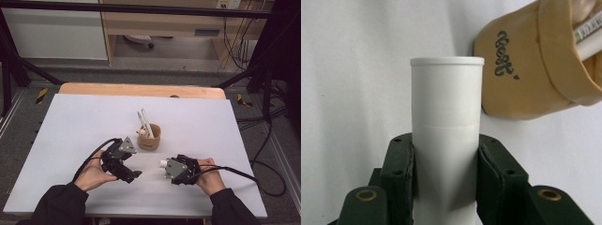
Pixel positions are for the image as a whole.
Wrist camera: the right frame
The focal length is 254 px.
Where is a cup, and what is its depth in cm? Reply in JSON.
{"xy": [537, 69], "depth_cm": 15.3}
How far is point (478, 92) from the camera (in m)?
0.09
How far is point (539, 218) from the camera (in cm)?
6.0
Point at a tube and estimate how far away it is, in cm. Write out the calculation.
Pixel: (445, 109)
Edges: (417, 167), (475, 167)
Span in pixels = 475 - 417 = 58 px
True span ≈ 2.0 cm
Depth = focal length · true span / span in pixels = 254 · 2.0 / 58 = 8.8 cm
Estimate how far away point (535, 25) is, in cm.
15.4
